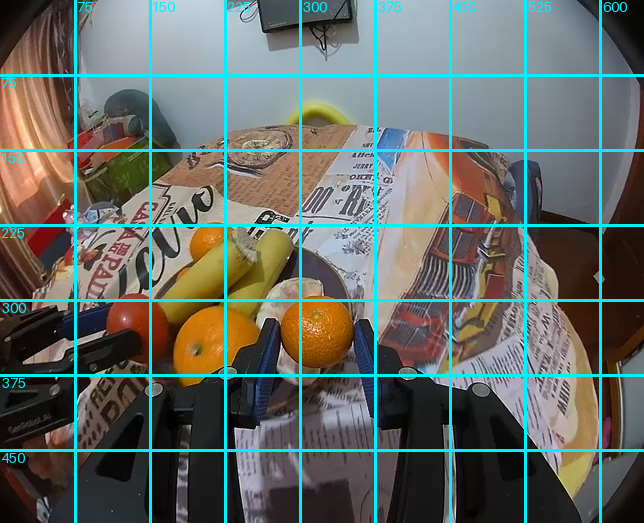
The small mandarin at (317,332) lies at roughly 4.2 in from the camera.
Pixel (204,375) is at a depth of 4.9 in.
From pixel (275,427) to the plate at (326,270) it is 5.9 in.
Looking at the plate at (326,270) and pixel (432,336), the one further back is the plate at (326,270).
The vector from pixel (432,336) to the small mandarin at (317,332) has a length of 4.8 in.
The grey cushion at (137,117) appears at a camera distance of 38.1 in.
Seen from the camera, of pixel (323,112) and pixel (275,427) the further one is pixel (323,112).
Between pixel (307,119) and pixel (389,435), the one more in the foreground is pixel (389,435).
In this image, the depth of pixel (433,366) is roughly 6.4 in.
